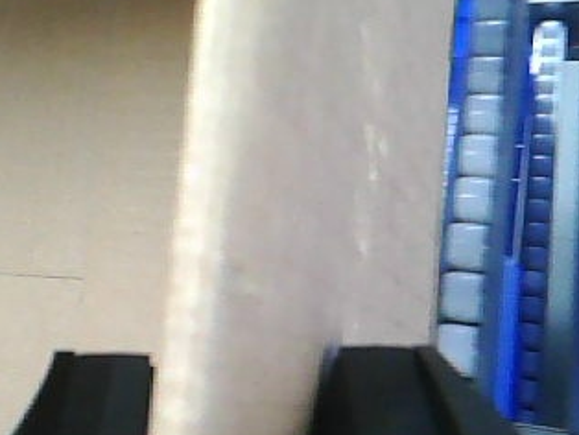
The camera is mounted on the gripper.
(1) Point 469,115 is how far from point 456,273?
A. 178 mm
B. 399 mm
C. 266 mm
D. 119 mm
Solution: D
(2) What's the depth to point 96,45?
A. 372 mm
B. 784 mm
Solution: A
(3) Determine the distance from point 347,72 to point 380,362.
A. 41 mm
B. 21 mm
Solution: A
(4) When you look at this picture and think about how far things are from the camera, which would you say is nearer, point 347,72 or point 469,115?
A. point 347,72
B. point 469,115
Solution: A
